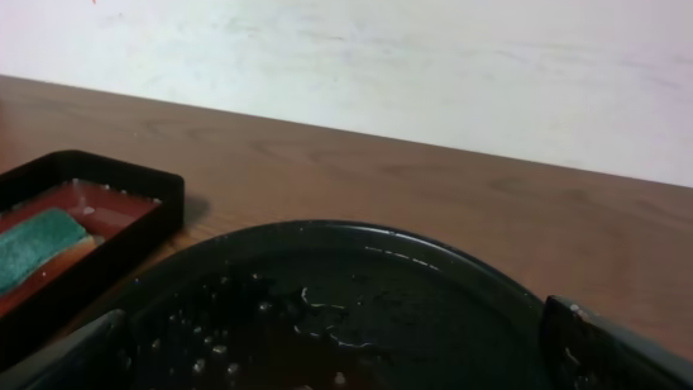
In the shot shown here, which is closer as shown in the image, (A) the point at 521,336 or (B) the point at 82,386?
(B) the point at 82,386

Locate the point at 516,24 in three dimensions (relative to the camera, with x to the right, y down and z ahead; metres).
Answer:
(0.208, -0.209, 0.508)

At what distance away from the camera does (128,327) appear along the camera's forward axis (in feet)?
0.303

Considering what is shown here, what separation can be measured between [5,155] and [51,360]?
60.5 cm

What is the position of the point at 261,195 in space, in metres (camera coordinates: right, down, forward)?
(-0.098, 0.001, 0.465)

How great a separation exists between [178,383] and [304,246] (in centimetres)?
15.5

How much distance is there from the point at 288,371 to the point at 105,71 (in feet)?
2.310

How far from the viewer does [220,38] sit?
2.059 feet

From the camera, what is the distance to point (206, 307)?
0.310m

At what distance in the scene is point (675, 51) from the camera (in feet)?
1.574

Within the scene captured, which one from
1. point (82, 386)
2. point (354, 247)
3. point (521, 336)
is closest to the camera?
point (82, 386)

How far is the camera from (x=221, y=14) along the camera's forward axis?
60.9cm

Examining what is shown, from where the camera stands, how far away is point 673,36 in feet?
1.555

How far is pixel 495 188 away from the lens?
1.678ft

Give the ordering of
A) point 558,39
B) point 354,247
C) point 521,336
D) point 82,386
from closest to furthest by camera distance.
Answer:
1. point 82,386
2. point 521,336
3. point 354,247
4. point 558,39

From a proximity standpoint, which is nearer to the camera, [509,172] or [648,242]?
[648,242]

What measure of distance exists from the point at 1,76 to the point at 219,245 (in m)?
0.801

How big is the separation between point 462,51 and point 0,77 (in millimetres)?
908

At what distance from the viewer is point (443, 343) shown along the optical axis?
29.7 cm

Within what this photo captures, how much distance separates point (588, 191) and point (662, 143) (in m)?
0.115

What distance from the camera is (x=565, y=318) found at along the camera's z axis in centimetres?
8.8

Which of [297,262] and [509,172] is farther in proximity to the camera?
[509,172]

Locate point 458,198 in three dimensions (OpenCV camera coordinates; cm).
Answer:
(12.9, 0.4, 48.5)
